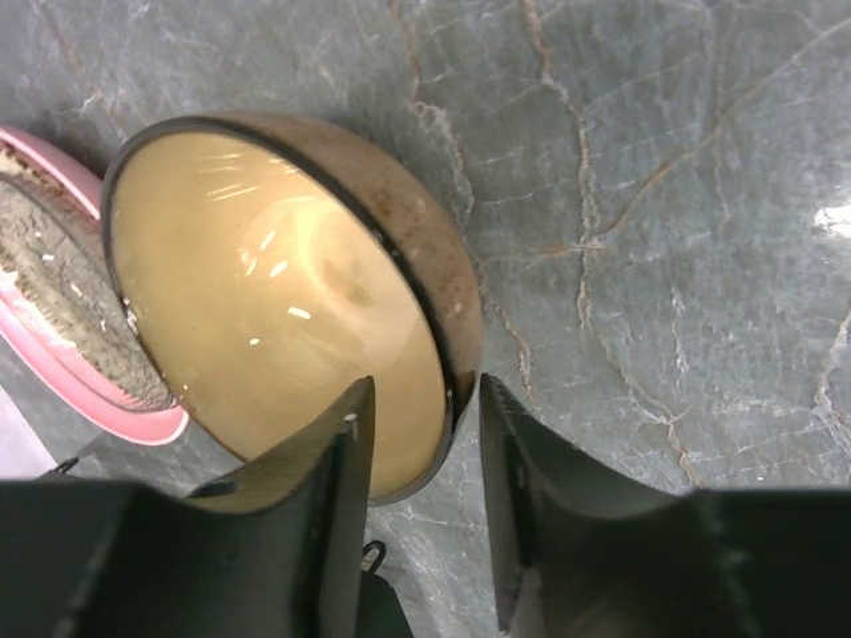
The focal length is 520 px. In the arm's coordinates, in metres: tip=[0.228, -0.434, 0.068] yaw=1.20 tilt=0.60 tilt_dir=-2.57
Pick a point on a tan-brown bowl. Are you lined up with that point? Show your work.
Tan-brown bowl: at (287, 266)
Where the gripper would land if lowered straight down: (499, 305)
Error right in the picture ≈ -0.076 m
Error up in the picture ≈ 0.010 m
Picture right, in the arm's axes = (cos(yaw), sin(yaw)) = (cos(1.20), sin(1.20)) = (0.362, 0.932)
Picture up, in the arm's axes = (-sin(yaw), cos(yaw)) = (-0.932, 0.362)
Move = error right · picture right + error up · picture up = -0.076 · (0.362, 0.932) + 0.010 · (-0.932, 0.362) = (-0.037, -0.067) m
New position = tip + move = (0.228, -0.434) + (-0.037, -0.067) = (0.191, -0.501) m
Distance to move = √((-0.037)² + (-0.067)²) = 0.077 m
Lined up (within 0.02 m)? 0.077 ≥ 0.02, so no
